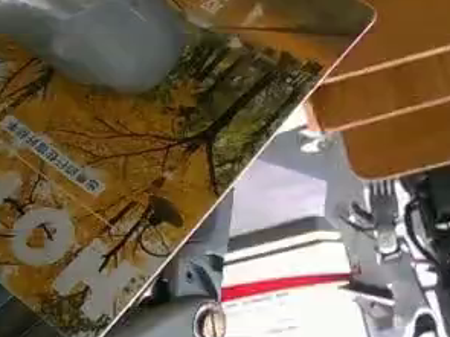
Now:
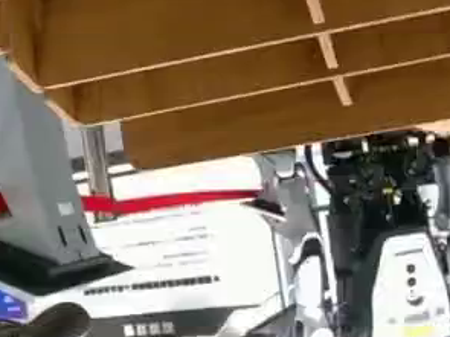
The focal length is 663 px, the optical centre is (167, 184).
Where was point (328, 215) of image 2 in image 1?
[436, 290]
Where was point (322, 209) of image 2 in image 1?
[426, 286]
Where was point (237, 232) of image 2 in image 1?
[327, 321]
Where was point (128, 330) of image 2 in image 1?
out of view
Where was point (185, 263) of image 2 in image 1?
out of view
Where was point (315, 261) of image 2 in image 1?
out of view
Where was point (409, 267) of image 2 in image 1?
out of view
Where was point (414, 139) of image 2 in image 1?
out of view
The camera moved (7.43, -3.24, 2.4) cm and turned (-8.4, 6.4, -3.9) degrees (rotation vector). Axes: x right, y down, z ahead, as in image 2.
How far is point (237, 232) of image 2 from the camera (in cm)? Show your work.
In image 1: (327, 321)
Lens distortion: small
Without the rotation = (327, 321) rotated by (8.4, -6.4, 3.9) degrees = (242, 228)
Shift in x = 242 - 237 = 5 px, too small to triangulate
Depth by eye: about 764.3 cm
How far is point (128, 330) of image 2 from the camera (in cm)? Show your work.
In image 1: out of view, so can't triangulate
Depth by eye: about 805.8 cm
